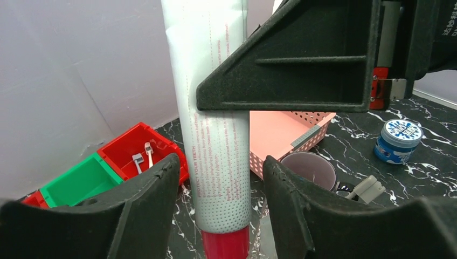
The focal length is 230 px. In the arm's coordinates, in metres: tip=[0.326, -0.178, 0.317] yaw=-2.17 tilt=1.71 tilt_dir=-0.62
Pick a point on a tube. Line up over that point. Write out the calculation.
Tube: pixel (205, 22)
Spot straight below the gripper: (220, 159)
Gap right in the picture ≈ 0.003 m
Gap up in the picture ≈ 0.024 m
Picture right, in the arm's axes = (cos(yaw), sin(yaw)) = (cos(-2.17), sin(-2.17)) = (-0.564, -0.826)
Picture up, in the arm's axes = (-sin(yaw), cos(yaw)) = (0.826, -0.564)
Move = gap right × picture right + gap up × picture up = 0.003 × (-0.564, -0.826) + 0.024 × (0.826, -0.564) = (0.018, -0.016) m
Goal = tip + move = (0.326, -0.178) + (0.018, -0.016) = (0.344, -0.194) m
Distance to move = √(0.018² + (-0.016)²) = 0.024 m
Lined up to begin with (within 0.02 m)? 0.024 ≥ 0.02, so no
